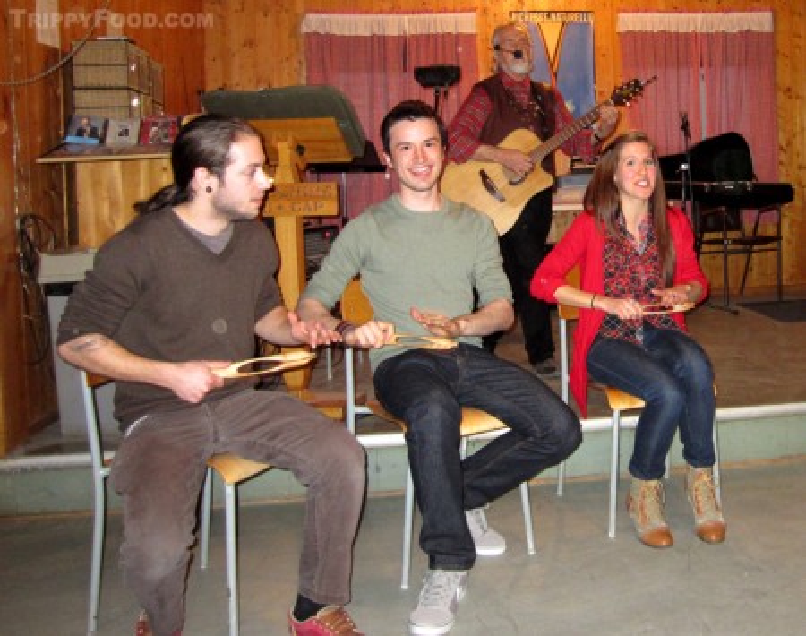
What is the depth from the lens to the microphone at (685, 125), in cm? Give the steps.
Opposite edges: (683, 112), (687, 139)
Actual span across the view ≈ 22.0 cm
Span in pixels = √((687 - 683)² + (139 - 112)²) = 27 px
Focal length ≈ 870 px
Distance = focal length · actual span / span in pixels = 870 · 22.0 / 27 = 708.9 cm
